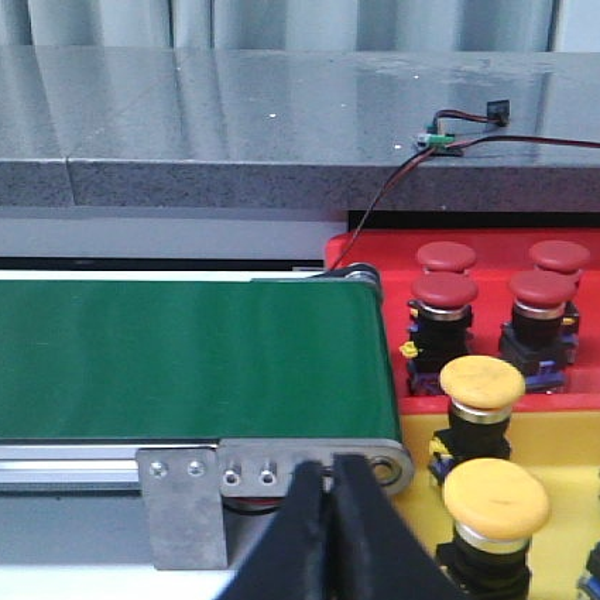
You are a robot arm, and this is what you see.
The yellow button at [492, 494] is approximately 0.037 m in width.
